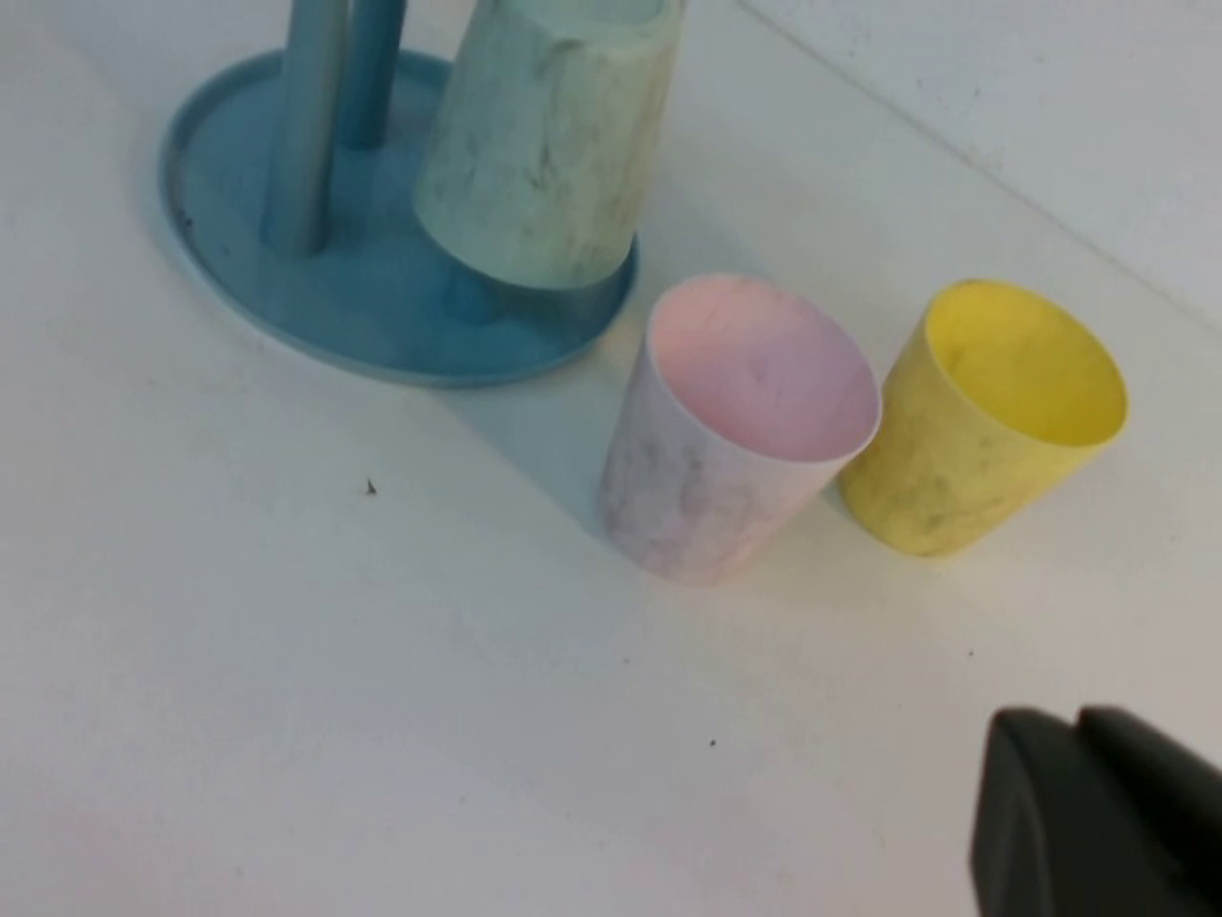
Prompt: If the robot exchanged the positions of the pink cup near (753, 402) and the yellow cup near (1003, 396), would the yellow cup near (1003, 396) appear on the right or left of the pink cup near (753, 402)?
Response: left

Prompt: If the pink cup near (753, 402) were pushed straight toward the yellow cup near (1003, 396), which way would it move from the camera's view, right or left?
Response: right

